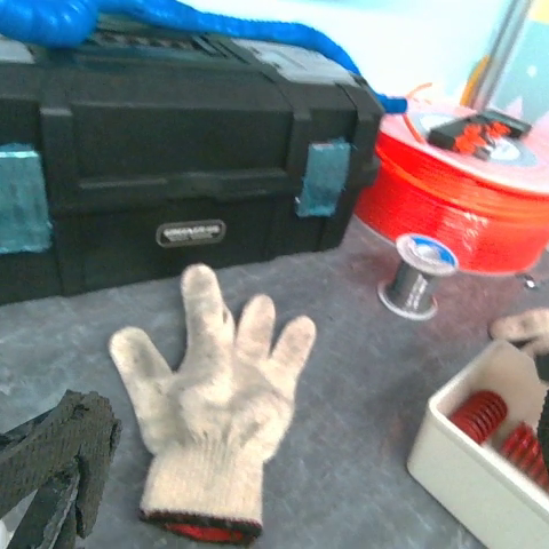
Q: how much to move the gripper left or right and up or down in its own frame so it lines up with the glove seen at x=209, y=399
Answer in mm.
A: Left by 82 millimetres, down by 129 millimetres
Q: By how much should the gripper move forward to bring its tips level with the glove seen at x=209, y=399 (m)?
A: 0.161 metres
